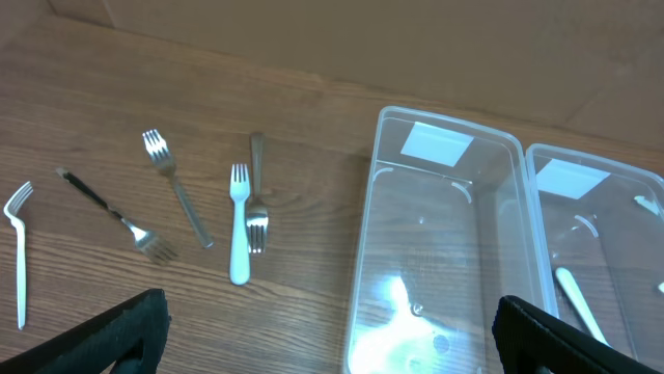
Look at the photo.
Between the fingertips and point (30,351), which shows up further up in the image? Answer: The fingertips.
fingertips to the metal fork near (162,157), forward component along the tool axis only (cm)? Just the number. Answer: 34.9
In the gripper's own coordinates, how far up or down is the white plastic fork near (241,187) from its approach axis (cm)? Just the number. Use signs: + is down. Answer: 12.1
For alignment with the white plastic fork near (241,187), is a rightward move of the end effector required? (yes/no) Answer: No.
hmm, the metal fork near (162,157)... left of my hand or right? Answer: left
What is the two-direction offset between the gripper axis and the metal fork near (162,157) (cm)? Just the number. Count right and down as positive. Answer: -22.8, 8.8
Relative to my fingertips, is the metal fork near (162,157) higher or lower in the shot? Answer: Higher.
